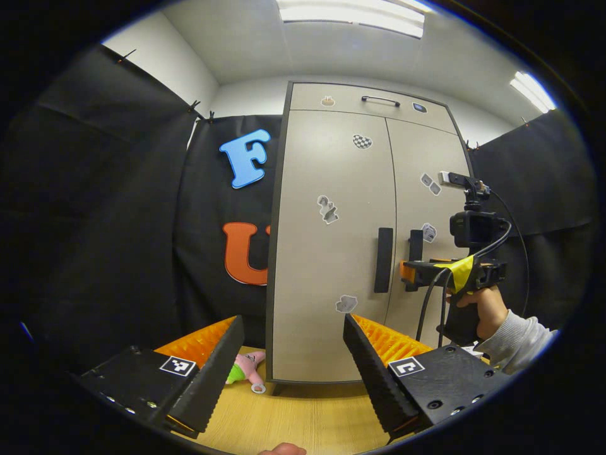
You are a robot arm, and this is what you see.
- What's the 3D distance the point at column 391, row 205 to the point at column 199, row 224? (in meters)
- 0.789 m
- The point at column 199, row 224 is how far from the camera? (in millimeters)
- 830 mm
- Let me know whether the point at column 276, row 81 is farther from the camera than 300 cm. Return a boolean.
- False
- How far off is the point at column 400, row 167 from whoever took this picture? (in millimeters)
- 398 mm
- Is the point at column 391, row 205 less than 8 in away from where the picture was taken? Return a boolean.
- False
